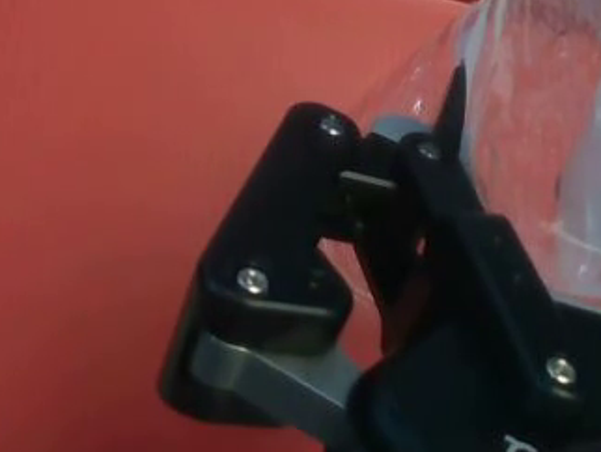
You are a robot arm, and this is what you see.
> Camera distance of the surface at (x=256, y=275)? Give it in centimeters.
~16.2 cm.
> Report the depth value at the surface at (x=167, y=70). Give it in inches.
~14.1 in.
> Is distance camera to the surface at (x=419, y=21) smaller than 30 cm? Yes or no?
No.
